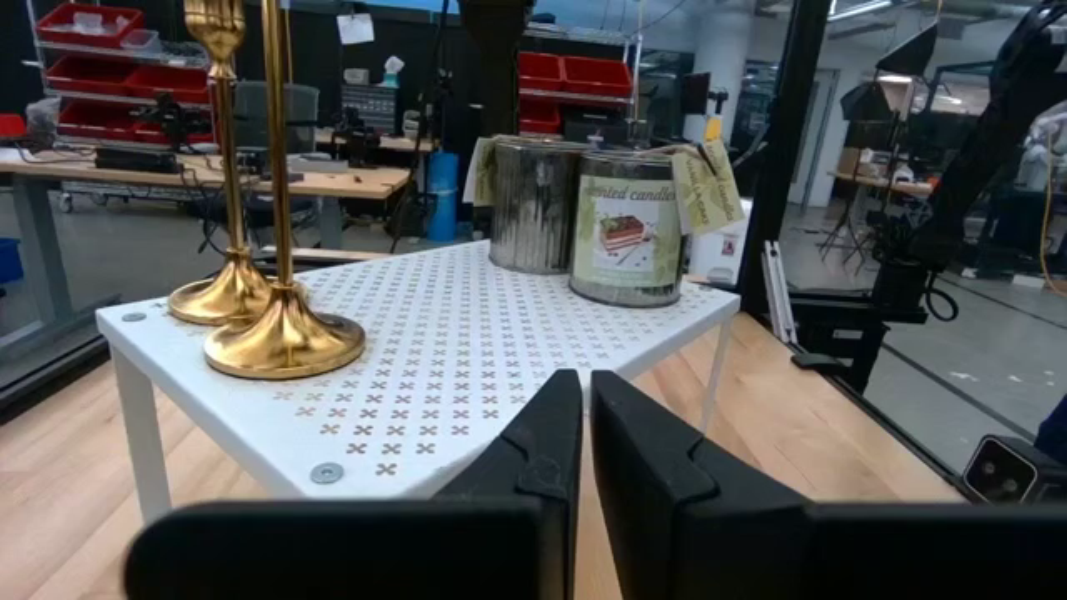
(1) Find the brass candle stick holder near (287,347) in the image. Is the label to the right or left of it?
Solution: Right
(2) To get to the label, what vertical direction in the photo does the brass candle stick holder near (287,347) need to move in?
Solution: Up
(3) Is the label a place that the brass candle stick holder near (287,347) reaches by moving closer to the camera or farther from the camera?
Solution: Farther
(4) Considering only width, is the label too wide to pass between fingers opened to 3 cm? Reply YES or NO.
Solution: YES
